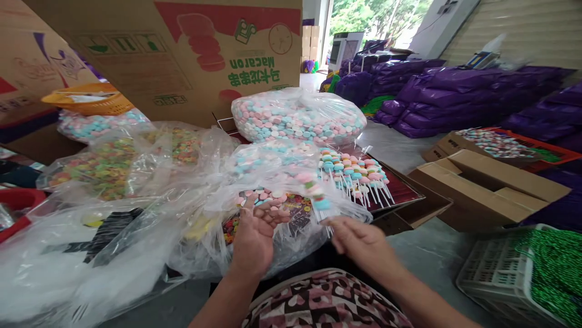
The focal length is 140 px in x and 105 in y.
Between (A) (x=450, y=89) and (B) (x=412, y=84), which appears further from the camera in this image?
(B) (x=412, y=84)

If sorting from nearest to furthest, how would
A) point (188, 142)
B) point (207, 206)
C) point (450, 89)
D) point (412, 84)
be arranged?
point (207, 206), point (188, 142), point (450, 89), point (412, 84)

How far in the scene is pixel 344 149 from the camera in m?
0.512

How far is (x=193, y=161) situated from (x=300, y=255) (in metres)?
0.520

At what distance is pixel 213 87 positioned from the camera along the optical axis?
546mm

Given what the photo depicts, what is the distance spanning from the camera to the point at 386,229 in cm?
65.2

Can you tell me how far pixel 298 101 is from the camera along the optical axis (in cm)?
53.4

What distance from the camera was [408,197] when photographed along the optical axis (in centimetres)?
40.3

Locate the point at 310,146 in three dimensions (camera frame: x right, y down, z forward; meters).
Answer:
(0.068, -0.073, 0.454)

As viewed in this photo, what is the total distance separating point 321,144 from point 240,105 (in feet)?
1.077

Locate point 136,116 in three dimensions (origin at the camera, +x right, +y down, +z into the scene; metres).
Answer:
(-0.604, -0.248, 0.561)

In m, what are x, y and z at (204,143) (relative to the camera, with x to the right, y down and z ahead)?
(-0.301, -0.098, 0.506)

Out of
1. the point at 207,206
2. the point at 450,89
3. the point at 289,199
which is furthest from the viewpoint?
the point at 450,89

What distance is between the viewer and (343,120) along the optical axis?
0.489 m

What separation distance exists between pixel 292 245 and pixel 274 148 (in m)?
0.337

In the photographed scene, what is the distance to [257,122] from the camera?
473 mm

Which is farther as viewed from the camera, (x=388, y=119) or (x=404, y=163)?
(x=388, y=119)

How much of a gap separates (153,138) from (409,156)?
1.930 meters

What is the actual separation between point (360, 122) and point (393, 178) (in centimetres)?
28.2

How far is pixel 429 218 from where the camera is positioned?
601mm

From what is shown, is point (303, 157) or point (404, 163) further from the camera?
point (404, 163)

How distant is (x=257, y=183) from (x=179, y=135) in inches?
17.42

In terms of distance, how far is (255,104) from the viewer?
457 millimetres
